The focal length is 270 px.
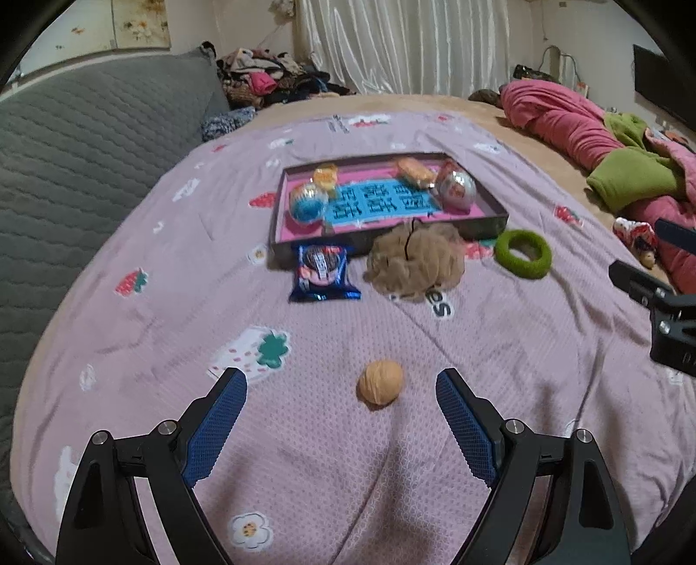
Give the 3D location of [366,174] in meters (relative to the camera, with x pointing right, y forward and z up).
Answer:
(0.041, 0.443, 0.220)

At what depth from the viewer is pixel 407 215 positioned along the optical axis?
1.148 feet

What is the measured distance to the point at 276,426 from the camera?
0.589 ft

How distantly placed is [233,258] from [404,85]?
2.643 meters

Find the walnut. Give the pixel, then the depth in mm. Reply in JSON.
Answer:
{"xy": [380, 383], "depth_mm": 183}

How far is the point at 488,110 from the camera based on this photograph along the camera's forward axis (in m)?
0.966

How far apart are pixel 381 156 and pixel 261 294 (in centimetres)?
34.0

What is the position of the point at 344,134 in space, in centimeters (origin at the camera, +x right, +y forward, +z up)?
(0.1, 60.9, 42.7)

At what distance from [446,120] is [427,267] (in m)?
0.762

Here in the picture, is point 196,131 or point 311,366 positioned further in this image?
point 196,131

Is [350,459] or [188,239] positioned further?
[188,239]

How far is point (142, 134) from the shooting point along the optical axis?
0.583 m

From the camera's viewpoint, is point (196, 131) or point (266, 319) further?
point (196, 131)

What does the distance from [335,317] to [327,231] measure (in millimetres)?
140

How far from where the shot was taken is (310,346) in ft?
0.745

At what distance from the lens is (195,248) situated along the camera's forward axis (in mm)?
343

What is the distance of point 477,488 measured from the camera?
12.7 centimetres

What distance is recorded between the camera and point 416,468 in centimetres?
14.5
